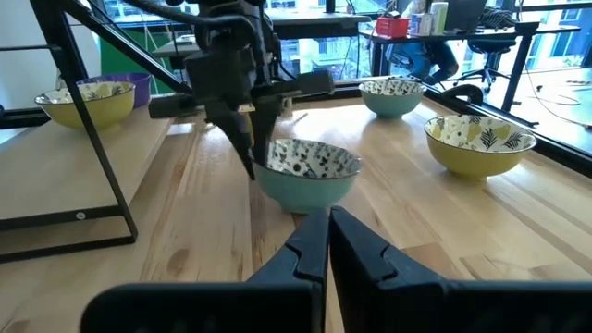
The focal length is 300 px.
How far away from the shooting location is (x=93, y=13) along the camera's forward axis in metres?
0.55

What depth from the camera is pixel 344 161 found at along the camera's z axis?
344 millimetres

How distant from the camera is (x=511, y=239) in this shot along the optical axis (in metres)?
0.28

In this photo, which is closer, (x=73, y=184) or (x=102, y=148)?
(x=102, y=148)

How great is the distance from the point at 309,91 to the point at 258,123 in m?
0.06

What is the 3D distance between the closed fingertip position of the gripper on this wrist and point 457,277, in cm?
18.7

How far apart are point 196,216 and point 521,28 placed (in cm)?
312.2

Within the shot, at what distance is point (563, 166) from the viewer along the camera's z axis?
1.279 feet

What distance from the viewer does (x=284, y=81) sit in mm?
284

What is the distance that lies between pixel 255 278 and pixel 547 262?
293mm

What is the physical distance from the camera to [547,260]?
252 millimetres

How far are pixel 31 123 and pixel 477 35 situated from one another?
8.984 feet

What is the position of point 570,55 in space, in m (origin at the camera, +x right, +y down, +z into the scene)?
(3.588, -1.527, 3.993)

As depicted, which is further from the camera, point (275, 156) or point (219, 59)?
point (275, 156)

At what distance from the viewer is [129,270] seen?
0.26 metres

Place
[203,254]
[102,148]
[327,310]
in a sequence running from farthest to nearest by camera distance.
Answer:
[203,254], [102,148], [327,310]

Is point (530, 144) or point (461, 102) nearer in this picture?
point (530, 144)

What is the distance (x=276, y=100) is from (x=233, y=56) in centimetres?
7.3

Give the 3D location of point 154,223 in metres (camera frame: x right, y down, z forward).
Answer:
(-0.155, 0.057, 0.317)

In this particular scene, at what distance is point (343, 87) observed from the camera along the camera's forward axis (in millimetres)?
715

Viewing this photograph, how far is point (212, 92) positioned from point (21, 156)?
310mm

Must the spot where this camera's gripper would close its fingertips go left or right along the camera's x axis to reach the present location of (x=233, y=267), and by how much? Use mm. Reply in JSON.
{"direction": "left", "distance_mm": 69}

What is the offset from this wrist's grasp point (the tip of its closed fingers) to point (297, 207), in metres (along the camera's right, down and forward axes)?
(-0.015, 0.020, 0.191)

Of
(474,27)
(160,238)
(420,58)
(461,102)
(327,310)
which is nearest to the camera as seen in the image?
(327,310)

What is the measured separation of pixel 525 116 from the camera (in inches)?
112.63

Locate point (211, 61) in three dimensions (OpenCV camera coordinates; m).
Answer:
(-0.068, -0.082, 0.227)

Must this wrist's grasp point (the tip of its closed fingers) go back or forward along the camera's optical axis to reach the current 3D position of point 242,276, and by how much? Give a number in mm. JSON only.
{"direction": "forward", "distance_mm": 142}
